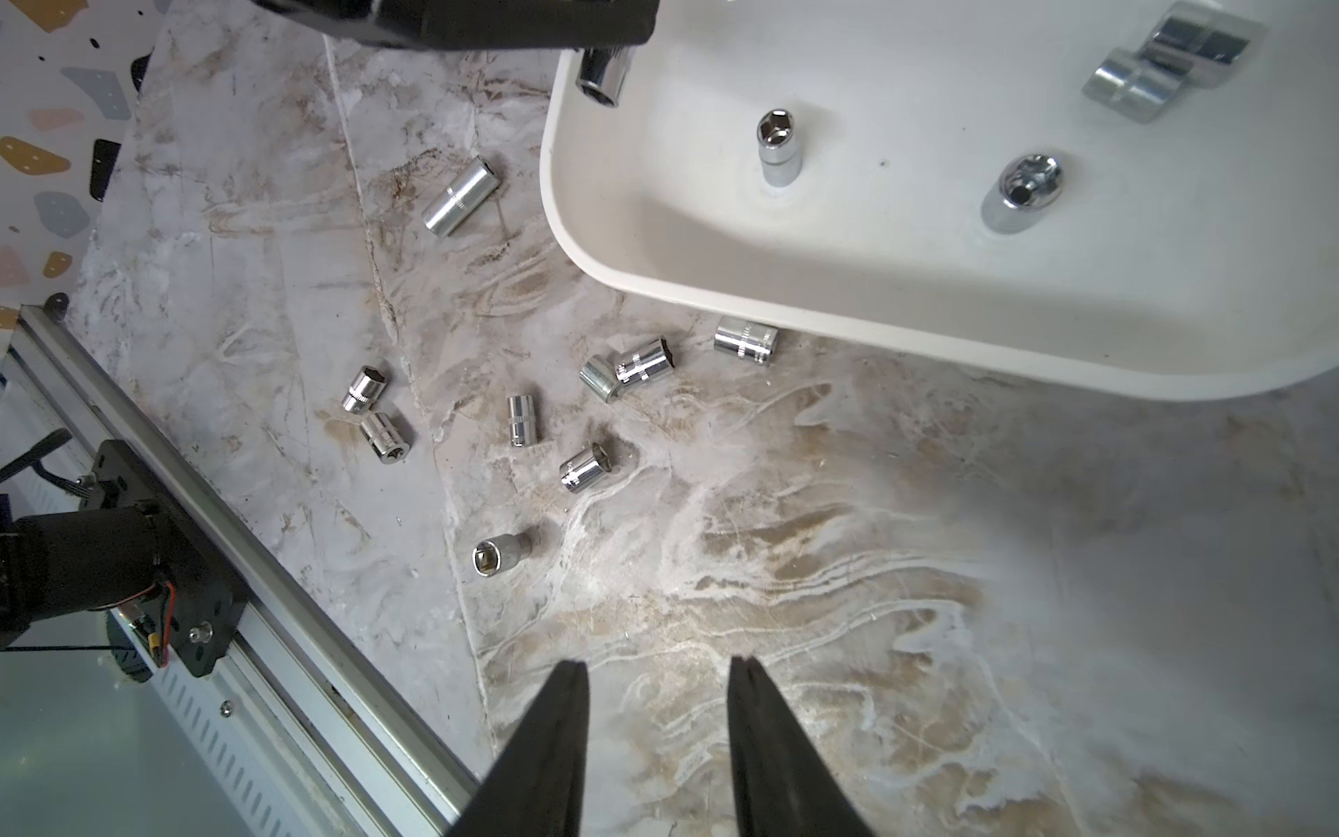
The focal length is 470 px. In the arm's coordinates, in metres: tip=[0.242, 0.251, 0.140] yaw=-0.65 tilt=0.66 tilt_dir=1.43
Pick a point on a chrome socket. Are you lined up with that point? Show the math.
Chrome socket: at (471, 187)
Where the gripper would land if lowered vertically: (760, 566)
Error right in the image ≈ -0.151 m
Error up in the image ≈ 0.184 m
Image right, in the arm's axes = (cos(yaw), sin(yaw)) = (cos(-0.65), sin(-0.65)) = (0.796, -0.605)
Image up, in the arm's axes = (-sin(yaw), cos(yaw)) = (0.605, 0.796)
Move = error right × image right + error up × image up = -0.151 × (0.796, -0.605) + 0.184 × (0.605, 0.796) = (-0.009, 0.238) m
Target = tip + move = (0.242, 0.251) + (-0.009, 0.238) = (0.233, 0.489) m
Distance to move = √((-0.009)² + 0.238²) = 0.238 m
Lined up (within 0.02 m)? 0.238 ≥ 0.02, so no
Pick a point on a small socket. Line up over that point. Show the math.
Small socket: at (369, 381)
Where the gripper would land if lowered vertically: (760, 566)
Error right in the image ≈ -0.225 m
Error up in the image ≈ 0.086 m
Image right, in the arm's axes = (cos(yaw), sin(yaw)) = (cos(-0.65), sin(-0.65)) = (0.796, -0.605)
Image up, in the arm's axes = (-sin(yaw), cos(yaw)) = (0.605, 0.796)
Move = error right × image right + error up × image up = -0.225 × (0.796, -0.605) + 0.086 × (0.605, 0.796) = (-0.127, 0.205) m
Target = tip + move = (0.242, 0.251) + (-0.127, 0.205) = (0.115, 0.456) m
Distance to move = √((-0.127)² + 0.205²) = 0.241 m
Lined up before the move (within 0.02 m)? 0.241 ≥ 0.02, so no
